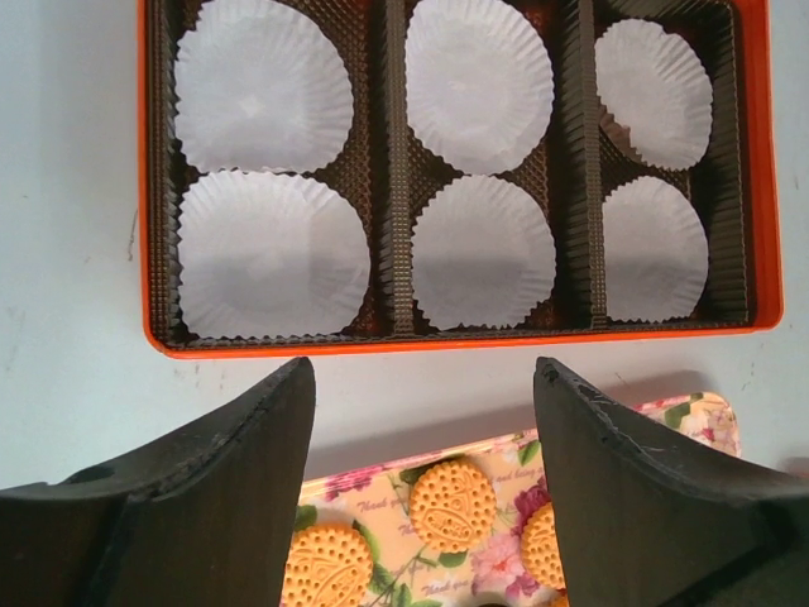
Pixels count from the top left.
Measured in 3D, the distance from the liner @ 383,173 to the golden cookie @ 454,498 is 17.2cm.
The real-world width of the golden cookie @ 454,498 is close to 4.7cm.
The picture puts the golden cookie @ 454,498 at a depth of 28.8cm.
